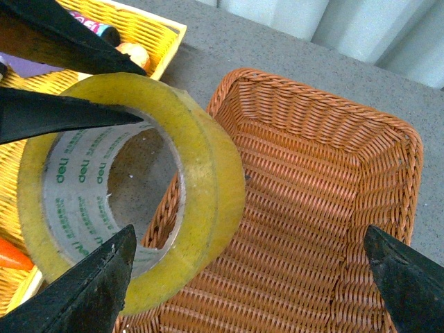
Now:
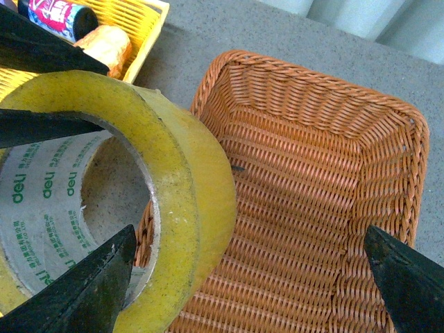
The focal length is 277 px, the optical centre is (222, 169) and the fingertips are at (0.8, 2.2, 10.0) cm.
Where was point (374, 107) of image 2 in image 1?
[372, 124]
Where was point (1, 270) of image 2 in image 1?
[44, 237]
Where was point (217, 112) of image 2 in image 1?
[226, 123]
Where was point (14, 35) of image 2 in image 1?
[84, 41]
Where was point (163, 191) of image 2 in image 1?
[189, 168]
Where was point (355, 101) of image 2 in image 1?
[354, 117]
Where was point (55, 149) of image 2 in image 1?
[93, 140]
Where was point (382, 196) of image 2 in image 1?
[379, 206]
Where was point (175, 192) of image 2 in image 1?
[199, 169]
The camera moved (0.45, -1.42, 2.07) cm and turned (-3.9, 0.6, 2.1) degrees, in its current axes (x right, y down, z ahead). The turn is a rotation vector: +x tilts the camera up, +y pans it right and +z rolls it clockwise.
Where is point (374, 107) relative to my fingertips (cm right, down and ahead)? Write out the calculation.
Match in image 1: (372, 124)
Lens distortion: small
Corrected for the turn = (372, 124) rotated by (3.9, -0.6, -2.1) degrees = (368, 99)
Parallax in y = 99 - 107 = -8 px, too small to triangulate
Depth by eye ≈ 29.8 cm
Right of the camera ≈ 16.6 cm
Down from the camera ≈ -6.7 cm
Offset = (right, down, depth) - fingertips = (16.6, -6.7, 29.8) - (0.8, 2.2, 10.0) = (15.8, -8.9, 19.8) cm
Between the fingers? no
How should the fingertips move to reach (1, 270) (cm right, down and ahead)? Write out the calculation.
Match in image 1: (44, 237)
Lens distortion: small
Corrected for the turn = (44, 237) rotated by (3.9, -0.6, -2.1) degrees = (45, 224)
Parallax in y = 224 - 270 = -46 px
Pixels from centre = 224 - 169 = 55 px
Depth = (focal length × move down - pixels from centre × move ahead) / parallax = (277 × (-1.42) - 55 × 2.07) / (-46) = (-393.34 - 113.85) / (-46) = -507.19 / (-46) = 11.0 cm
Right of the camera ≈ -8.9 cm
Down from the camera ≈ 4.1 cm
Offset = (right, down, depth) - fingertips = (-8.9, 4.1, 11.0) - (0.8, 2.2, 10.0) = (-9.7, 1.9, 1.0) cm
Between the fingers? no
